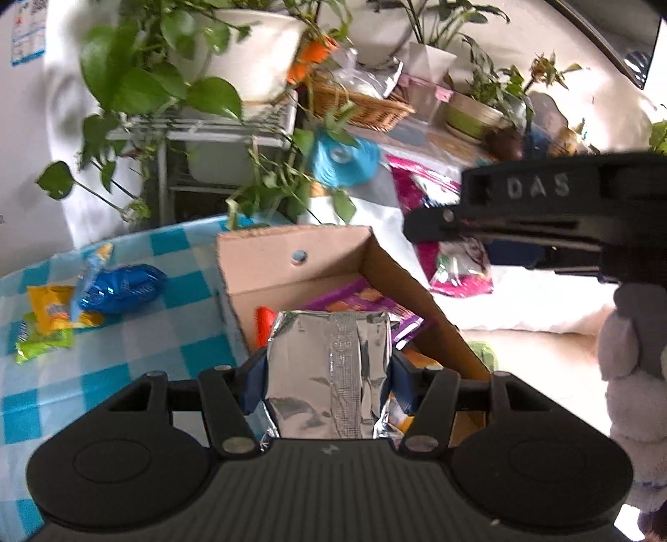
Which one is deeper in the image, the foil pack at column 329, row 367 or pixel column 510, row 214? -> foil pack at column 329, row 367
am i right that pixel column 479, row 394 is further from camera than pixel column 385, row 91
Yes or no? -> No.
Looking at this photo, is pixel column 540, row 235 farther from the camera than pixel column 272, row 102? Yes or no? -> No.
